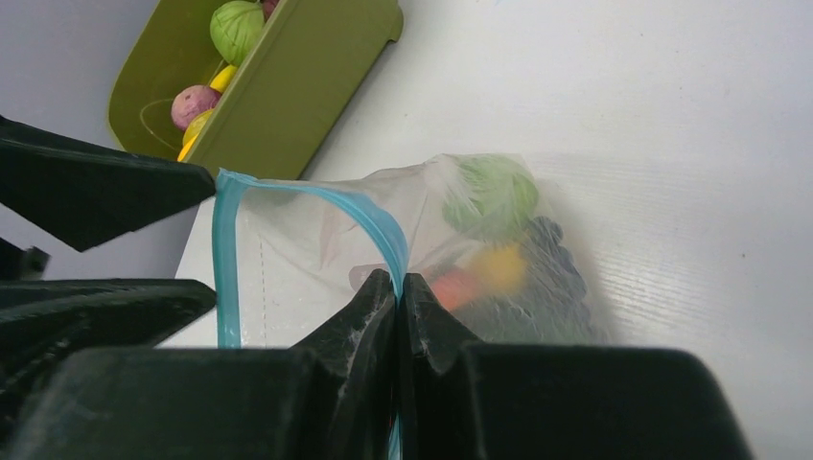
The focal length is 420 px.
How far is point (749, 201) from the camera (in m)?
0.303
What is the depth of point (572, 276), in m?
0.348
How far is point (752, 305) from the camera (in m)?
0.288
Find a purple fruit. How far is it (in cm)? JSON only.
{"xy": [198, 98], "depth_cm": 56.9}
